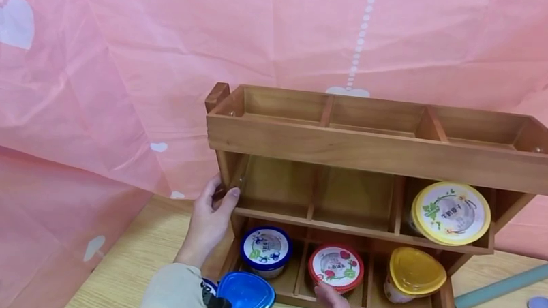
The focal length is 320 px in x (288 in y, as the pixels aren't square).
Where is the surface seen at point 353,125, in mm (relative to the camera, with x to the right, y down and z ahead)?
(117, -46, 477)

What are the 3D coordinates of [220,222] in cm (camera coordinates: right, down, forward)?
(-8.0, 11.3, 47.4)

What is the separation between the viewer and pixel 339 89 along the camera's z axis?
45.5 cm

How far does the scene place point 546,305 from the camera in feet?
1.854

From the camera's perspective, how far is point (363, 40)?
0.389 meters

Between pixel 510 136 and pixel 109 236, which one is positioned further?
pixel 109 236

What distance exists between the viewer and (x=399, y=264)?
53.2 centimetres

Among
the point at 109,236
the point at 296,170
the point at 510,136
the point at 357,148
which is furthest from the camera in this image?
the point at 109,236

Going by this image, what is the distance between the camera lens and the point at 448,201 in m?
0.429

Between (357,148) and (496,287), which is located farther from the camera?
(496,287)

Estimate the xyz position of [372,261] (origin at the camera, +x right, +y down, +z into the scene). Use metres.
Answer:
(0.190, 0.229, 0.600)

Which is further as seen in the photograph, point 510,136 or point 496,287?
point 496,287

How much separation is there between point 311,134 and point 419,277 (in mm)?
360

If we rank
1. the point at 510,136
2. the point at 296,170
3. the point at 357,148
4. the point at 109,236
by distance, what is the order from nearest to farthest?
the point at 357,148
the point at 510,136
the point at 296,170
the point at 109,236

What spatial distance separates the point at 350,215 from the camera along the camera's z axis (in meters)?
0.520

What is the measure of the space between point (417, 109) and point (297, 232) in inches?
13.82

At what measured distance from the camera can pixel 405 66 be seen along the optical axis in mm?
403

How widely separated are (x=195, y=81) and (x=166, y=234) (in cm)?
40.7

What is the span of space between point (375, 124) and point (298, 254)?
1.092 feet

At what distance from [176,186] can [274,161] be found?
23.4 centimetres

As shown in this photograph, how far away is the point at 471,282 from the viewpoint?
595 mm

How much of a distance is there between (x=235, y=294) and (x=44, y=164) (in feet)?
1.156

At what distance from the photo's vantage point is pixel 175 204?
79.5cm
